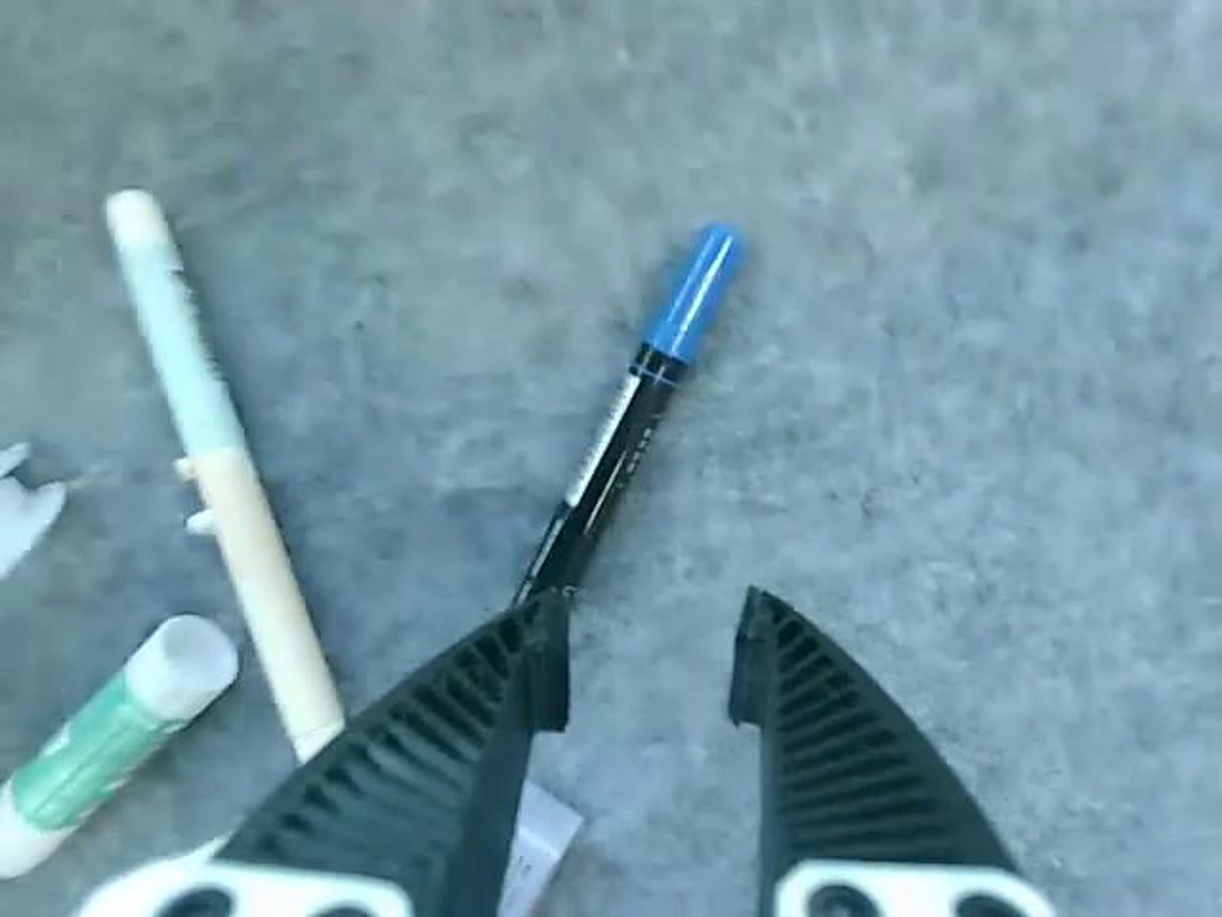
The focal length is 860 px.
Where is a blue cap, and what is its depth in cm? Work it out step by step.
Location: (676, 333)
Edge pixels: (667, 352), (729, 227)
Apparent span = sqrt((729 - 667)^2 + (352 - 227)^2) = 140 px
Real span ≈ 2.6 cm
Depth = focal length * real span / apparent span = 860 * 2.6 / 140 = 16.0 cm
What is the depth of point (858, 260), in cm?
16.4
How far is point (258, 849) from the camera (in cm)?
8.0
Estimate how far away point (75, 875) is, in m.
0.221
